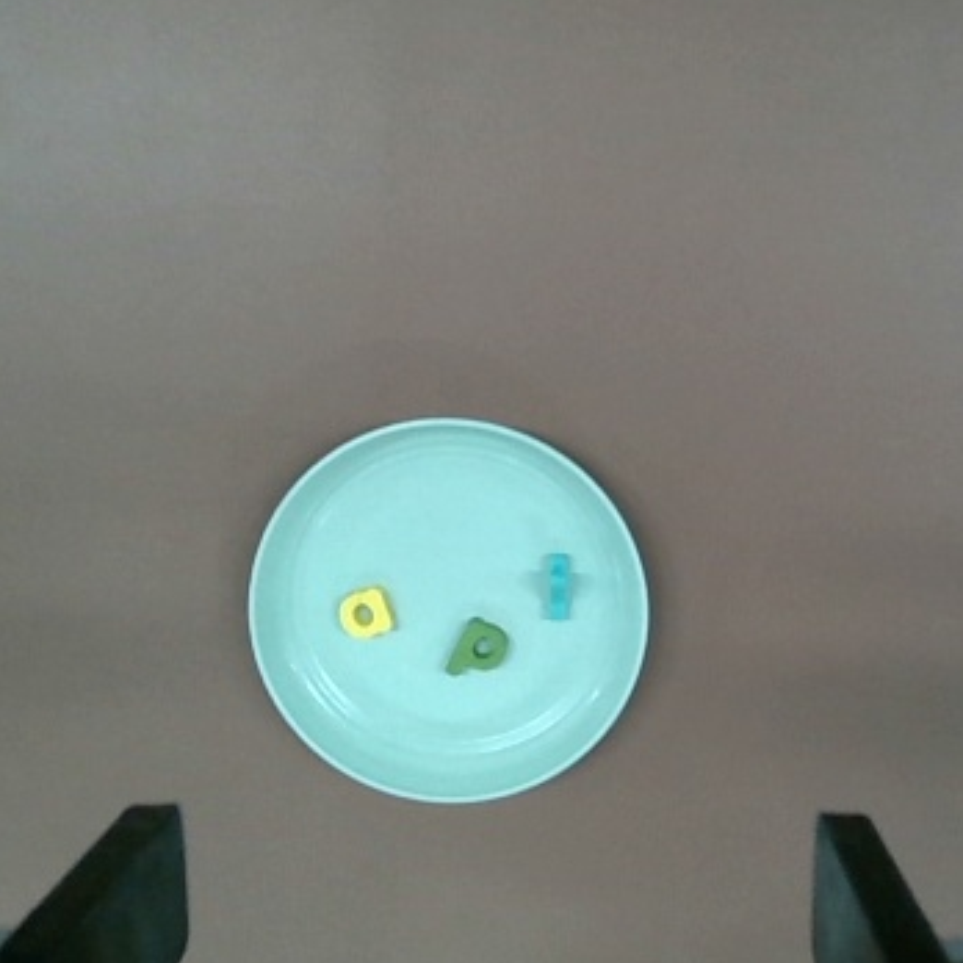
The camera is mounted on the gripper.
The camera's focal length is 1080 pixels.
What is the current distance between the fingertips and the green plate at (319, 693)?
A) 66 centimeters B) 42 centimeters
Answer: B
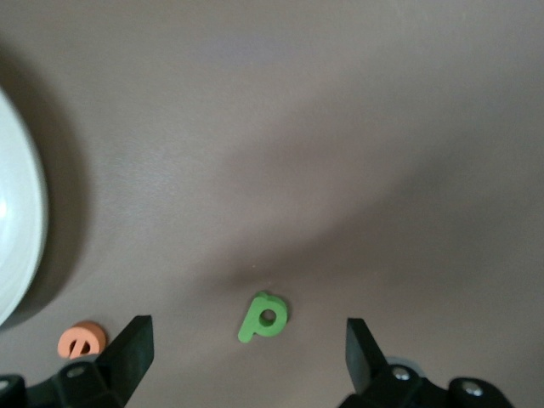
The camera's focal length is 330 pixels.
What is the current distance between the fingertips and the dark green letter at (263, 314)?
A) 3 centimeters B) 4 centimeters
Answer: B
